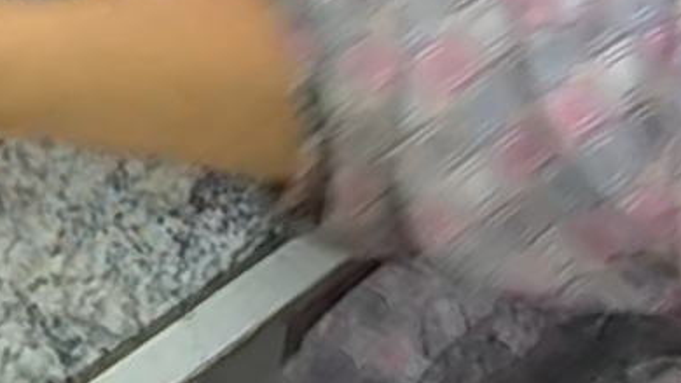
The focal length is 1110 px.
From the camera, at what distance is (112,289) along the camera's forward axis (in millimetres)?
446

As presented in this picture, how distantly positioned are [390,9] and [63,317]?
0.204 metres

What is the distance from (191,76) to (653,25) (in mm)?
135

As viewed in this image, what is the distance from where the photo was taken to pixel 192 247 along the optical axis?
0.455m

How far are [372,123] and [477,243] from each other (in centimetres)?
4.9

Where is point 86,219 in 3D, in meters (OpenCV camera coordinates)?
(-0.106, 0.012, 0.455)

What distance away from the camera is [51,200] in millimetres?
456

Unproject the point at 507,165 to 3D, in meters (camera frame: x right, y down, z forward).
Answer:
(0.048, -0.008, 0.326)

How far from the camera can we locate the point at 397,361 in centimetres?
54.4

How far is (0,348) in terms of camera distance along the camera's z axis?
1.437 ft

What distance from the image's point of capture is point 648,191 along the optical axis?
295 mm

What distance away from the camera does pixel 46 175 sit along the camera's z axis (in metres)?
0.459

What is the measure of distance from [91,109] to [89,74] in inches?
0.51

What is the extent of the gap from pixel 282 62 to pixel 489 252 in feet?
0.277

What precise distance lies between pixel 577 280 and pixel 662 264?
0.031 m

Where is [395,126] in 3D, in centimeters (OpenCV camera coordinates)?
(1.6, -1.9, 32.2)

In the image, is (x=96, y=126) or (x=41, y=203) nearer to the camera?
(x=96, y=126)

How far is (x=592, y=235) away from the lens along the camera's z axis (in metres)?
0.327

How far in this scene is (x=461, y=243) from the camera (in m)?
0.336
